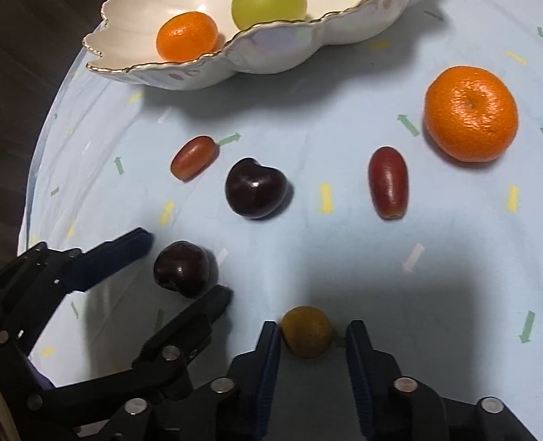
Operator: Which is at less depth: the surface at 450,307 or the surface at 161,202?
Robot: surface at 450,307
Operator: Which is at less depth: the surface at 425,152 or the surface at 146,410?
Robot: surface at 146,410
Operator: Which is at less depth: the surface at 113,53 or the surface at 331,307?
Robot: surface at 331,307
